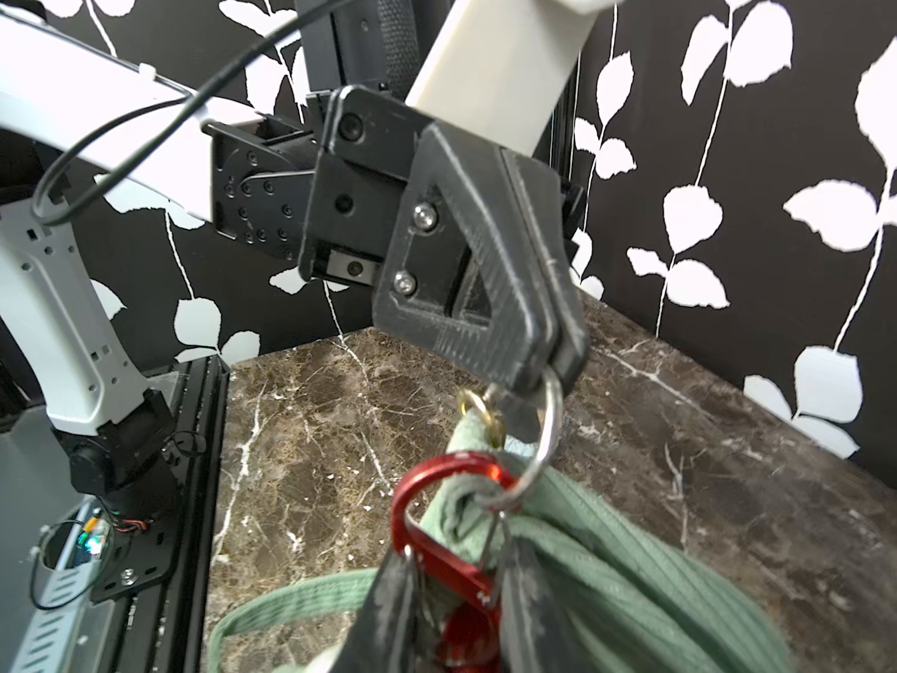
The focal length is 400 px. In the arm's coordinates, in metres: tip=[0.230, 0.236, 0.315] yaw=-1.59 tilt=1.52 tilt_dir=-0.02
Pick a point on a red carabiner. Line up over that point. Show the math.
Red carabiner: pixel (431, 471)
Where the gripper would land: (456, 553)
Error right in the image ≈ -0.006 m
Error up in the image ≈ 0.010 m
Image right, in the arm's axes = (cos(yaw), sin(yaw)) = (cos(-1.59), sin(-1.59)) = (-0.019, -1.000)
Image up, in the arm's axes = (-sin(yaw), cos(yaw)) = (1.000, -0.019)
Move = error right · image right + error up · image up = -0.006 · (-0.019, -1.000) + 0.010 · (1.000, -0.019) = (0.010, 0.006) m
Goal = tip + move = (0.230, 0.236) + (0.010, 0.006) = (0.240, 0.242) m
Distance to move = √(0.010² + 0.006²) = 0.012 m
Lined up already (within 0.02 m)? 0.012 < 0.02, so yes
